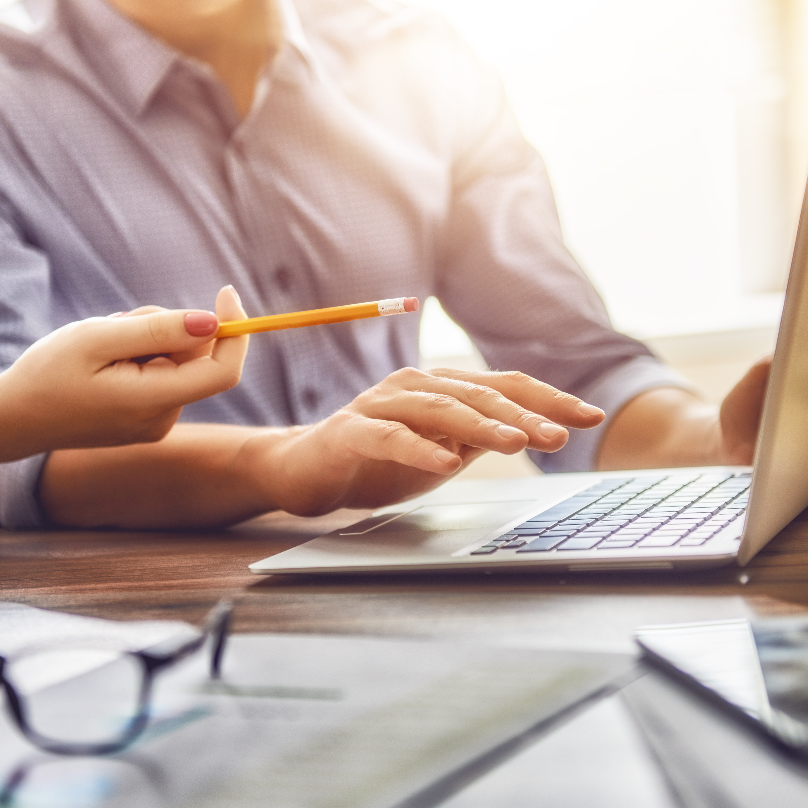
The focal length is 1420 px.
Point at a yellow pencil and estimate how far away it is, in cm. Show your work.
Position in the image: (320, 317)
Edge pixels: (216, 332), (418, 303)
Size in pixels = sqrt((418 - 216)^2 + (332 - 303)^2) = 204 px
Real size: about 10.9 cm
Distance from the camera = focal length * real size / size in pixels = 1420 * 10.9 / 204 = 75.9 cm
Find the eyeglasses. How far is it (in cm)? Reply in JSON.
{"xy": [33, 683], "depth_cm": 52.7}
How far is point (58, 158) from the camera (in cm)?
116.2
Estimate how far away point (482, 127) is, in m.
1.36
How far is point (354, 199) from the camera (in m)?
1.25
